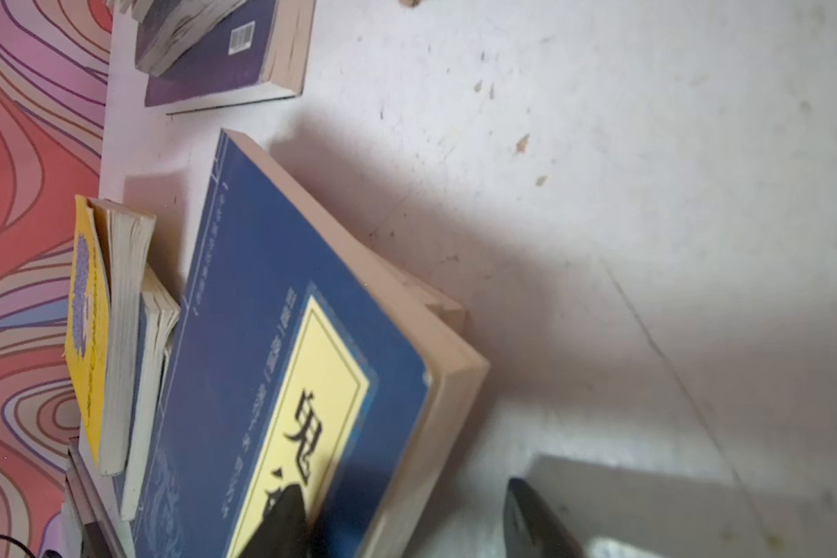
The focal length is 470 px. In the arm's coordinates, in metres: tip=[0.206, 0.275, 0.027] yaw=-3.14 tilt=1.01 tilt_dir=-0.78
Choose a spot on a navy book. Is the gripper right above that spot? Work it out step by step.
Navy book: at (255, 288)
Spot straight below the gripper: (411, 507)
Error right in the image: about -0.058 m
Error up in the image: about 0.044 m
Image right, in the arm's axes = (cos(yaw), sin(yaw)) = (cos(-3.14), sin(-3.14)) = (-1.000, -0.002)
Image up, in the arm's axes = (-sin(yaw), cos(yaw)) = (0.002, -1.000)
Move = error right * image right + error up * image up = -0.058 * (-1.000, -0.002) + 0.044 * (0.002, -1.000) = (0.058, -0.044) m
Target = tip + move = (0.206, 0.275) + (0.058, -0.044) = (0.264, 0.231) m
Distance to move = sqrt(0.058^2 + (-0.044)^2) = 0.073 m
Lined up (within 0.02 m)? 0.073 >= 0.02, so no
